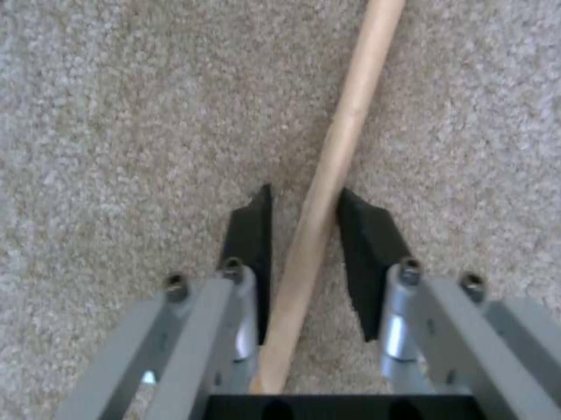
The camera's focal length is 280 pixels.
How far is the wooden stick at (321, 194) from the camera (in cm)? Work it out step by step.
Physical span ≈ 1.3 cm
Edge pixels: (309, 190), (337, 199)
Apparent span = √((337 − 309)² + (199 − 190)²) = 29 px
Depth = focal length × physical span / apparent span = 280 × 1.3 / 29 = 12.6 cm
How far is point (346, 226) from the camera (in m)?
0.114
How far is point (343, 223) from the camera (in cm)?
11.9
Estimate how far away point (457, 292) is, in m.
0.072
